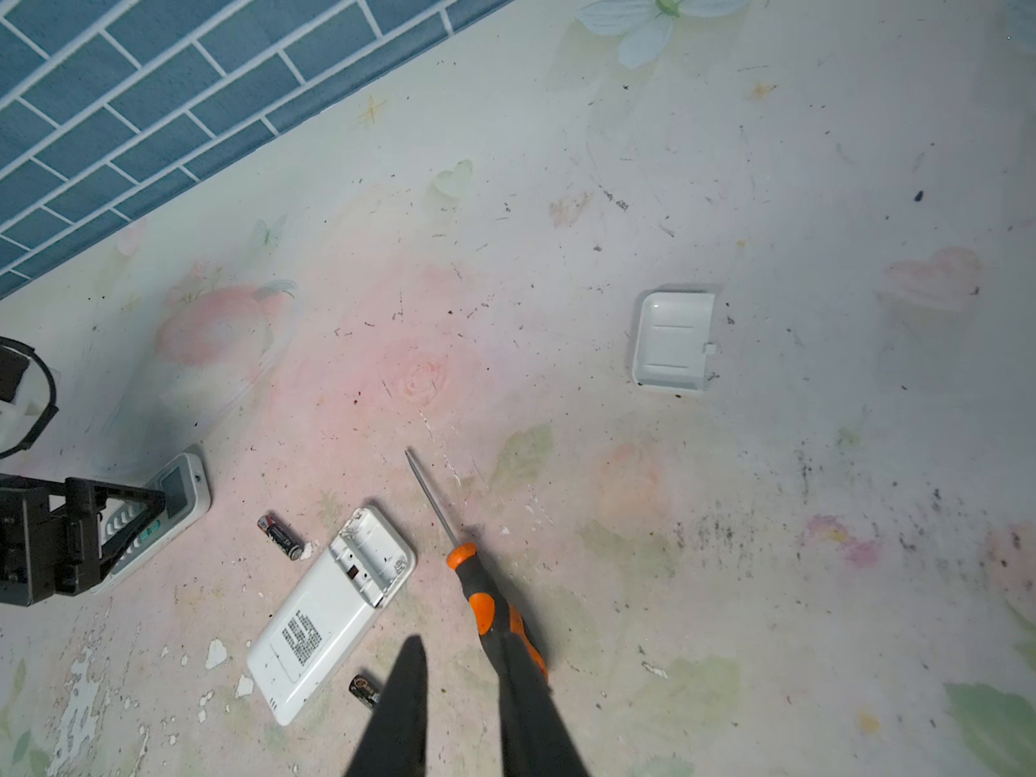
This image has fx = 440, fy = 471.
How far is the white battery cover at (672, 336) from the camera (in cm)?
24.6
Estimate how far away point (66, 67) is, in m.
0.41
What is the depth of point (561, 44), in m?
0.35
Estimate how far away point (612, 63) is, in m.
0.33
